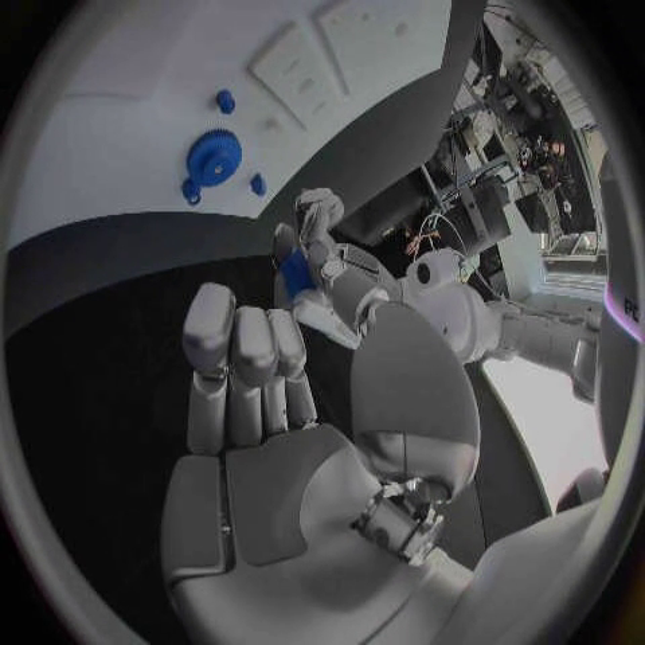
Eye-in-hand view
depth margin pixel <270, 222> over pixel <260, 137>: 22.9 centimetres
